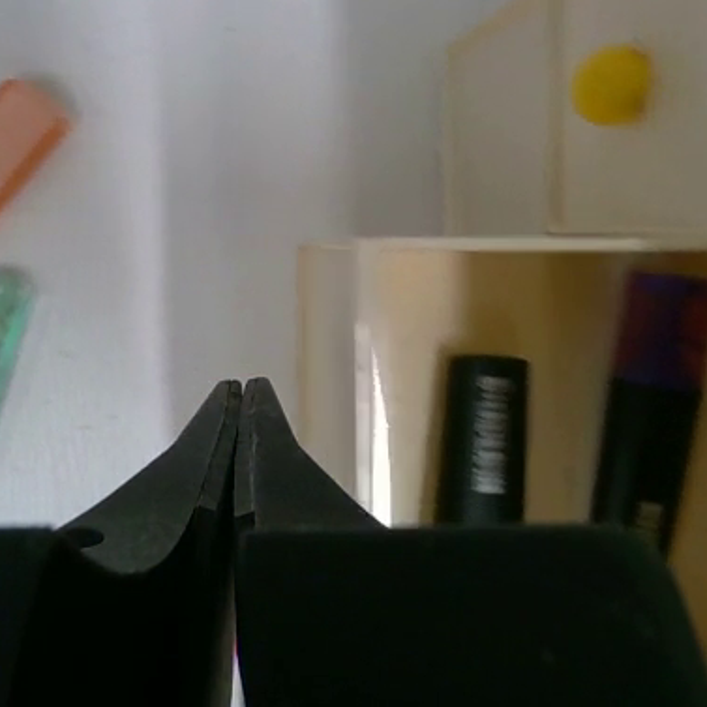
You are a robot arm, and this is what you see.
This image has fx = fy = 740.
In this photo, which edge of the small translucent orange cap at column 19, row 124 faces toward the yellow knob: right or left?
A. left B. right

B.

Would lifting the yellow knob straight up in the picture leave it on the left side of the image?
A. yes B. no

B.

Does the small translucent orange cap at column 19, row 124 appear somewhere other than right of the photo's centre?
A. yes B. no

A.

